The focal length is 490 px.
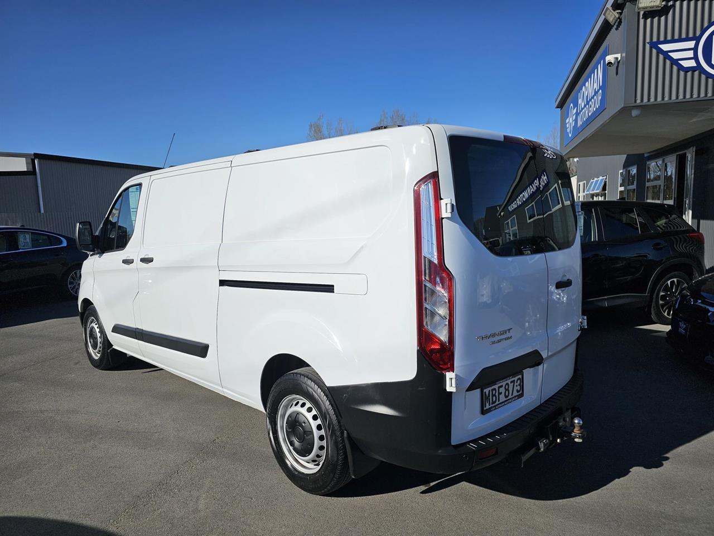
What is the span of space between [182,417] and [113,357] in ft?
5.94

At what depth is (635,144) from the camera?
39.3 ft

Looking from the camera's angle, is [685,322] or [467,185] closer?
[467,185]

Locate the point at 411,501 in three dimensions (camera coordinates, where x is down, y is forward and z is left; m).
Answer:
(1.42, 2.98, -0.33)

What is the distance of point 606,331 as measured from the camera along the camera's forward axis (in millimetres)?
6699

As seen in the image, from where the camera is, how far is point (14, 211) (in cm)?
1984

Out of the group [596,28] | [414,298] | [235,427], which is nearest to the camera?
[414,298]

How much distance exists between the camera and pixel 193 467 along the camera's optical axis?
11.3 feet

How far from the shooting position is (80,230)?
17.2 feet

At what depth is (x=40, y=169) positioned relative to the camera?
1998 centimetres

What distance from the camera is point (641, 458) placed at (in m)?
3.41

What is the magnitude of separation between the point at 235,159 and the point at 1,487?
2702mm

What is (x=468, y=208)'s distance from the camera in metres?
2.51

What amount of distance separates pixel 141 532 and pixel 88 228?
3.60 m

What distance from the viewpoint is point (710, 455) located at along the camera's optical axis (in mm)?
3424

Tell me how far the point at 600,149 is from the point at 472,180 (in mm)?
12969

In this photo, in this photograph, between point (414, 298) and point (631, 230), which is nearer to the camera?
point (414, 298)

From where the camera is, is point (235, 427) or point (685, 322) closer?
point (235, 427)

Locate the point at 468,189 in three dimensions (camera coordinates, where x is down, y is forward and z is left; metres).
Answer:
(-0.41, 2.54, -0.58)

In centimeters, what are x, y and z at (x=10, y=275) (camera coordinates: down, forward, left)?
(15, 1001, 707)

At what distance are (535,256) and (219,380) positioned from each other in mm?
2449

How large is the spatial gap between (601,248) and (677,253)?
1171 millimetres

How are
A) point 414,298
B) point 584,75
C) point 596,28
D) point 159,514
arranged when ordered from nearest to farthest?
point 414,298, point 159,514, point 596,28, point 584,75
